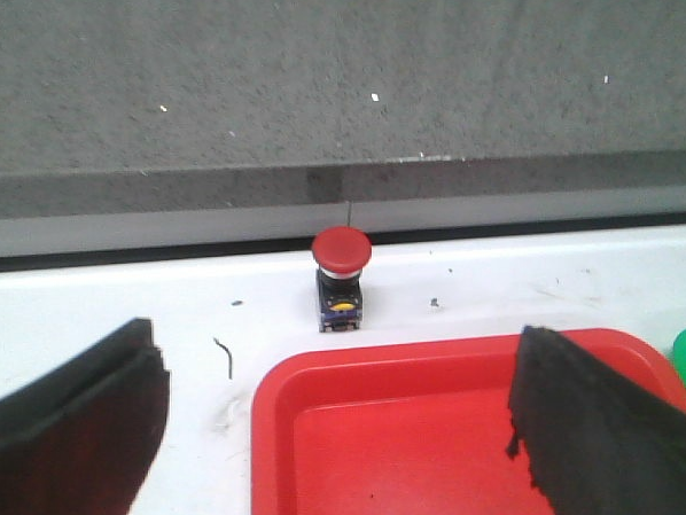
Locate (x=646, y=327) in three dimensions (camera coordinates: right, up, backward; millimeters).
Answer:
(221, -51, -415)

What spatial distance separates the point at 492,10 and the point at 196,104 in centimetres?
31.9

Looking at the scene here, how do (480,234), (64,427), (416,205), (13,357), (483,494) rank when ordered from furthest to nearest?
(480,234) → (416,205) → (13,357) → (483,494) → (64,427)

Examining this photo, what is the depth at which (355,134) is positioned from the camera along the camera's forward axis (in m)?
0.405

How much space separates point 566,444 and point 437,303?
333 millimetres

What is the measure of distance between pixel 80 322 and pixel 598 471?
1.267 feet

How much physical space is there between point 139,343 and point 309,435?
0.271 meters

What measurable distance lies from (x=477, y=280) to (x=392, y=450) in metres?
0.154

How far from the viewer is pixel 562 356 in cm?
9.3

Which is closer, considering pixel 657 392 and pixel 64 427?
pixel 64 427

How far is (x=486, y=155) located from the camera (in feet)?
1.300

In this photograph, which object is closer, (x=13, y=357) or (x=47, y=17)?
(x=13, y=357)

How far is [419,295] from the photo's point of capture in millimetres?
427

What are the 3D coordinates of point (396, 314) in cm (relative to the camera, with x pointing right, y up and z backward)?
(3.9, -4.2, -41.3)

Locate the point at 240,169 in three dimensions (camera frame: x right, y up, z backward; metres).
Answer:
(-0.069, 0.059, -0.376)

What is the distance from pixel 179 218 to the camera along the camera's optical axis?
1.356 ft

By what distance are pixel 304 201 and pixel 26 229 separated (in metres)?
0.198

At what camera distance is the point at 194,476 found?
334 millimetres

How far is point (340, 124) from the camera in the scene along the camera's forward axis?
412mm

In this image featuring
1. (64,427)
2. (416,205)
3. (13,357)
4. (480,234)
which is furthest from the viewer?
(480,234)

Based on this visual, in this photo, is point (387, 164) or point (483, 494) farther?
point (387, 164)

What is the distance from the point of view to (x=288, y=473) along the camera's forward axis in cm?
32.5

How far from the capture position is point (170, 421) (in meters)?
0.355
